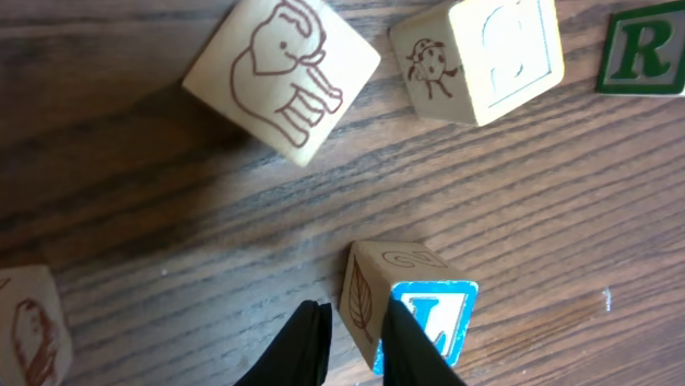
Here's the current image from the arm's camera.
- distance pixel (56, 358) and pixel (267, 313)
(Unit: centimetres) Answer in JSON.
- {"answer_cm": 5.6}
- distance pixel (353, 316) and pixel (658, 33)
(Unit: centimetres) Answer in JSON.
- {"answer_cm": 14.0}
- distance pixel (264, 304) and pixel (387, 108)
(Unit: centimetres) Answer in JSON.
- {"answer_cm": 7.6}
